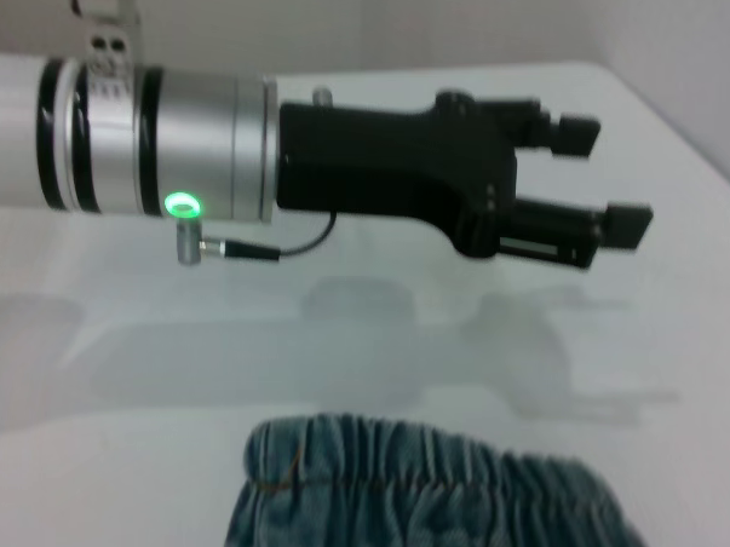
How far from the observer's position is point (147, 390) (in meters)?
0.35

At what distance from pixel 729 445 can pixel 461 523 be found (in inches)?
5.46

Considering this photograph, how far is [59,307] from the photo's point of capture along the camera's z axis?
0.40 m

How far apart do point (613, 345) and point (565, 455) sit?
3.22 inches

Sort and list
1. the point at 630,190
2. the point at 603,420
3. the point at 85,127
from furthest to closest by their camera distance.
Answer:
the point at 630,190, the point at 603,420, the point at 85,127

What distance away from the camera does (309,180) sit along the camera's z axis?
0.27m

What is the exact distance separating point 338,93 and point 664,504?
0.40 m

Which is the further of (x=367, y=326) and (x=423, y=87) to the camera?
(x=423, y=87)

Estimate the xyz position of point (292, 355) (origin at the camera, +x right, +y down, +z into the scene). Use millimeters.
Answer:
(-37, 42, 376)

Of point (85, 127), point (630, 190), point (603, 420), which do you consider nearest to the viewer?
point (85, 127)

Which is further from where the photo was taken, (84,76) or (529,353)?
(529,353)

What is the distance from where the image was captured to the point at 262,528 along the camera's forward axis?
0.30m

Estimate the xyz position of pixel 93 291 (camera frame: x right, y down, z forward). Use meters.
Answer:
(-0.149, 0.010, 0.407)

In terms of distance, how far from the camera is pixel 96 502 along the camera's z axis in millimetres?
308

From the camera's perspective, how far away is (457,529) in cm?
30.4

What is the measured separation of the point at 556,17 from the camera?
74.5cm

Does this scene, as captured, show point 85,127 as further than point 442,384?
No

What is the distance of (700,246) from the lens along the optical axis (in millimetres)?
461

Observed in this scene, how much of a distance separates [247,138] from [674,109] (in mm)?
437

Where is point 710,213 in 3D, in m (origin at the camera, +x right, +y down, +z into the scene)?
(0.229, -0.040, 0.488)

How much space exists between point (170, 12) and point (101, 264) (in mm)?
832

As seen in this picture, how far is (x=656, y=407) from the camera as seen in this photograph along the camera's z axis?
0.36 metres

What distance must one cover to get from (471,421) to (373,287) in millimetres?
105
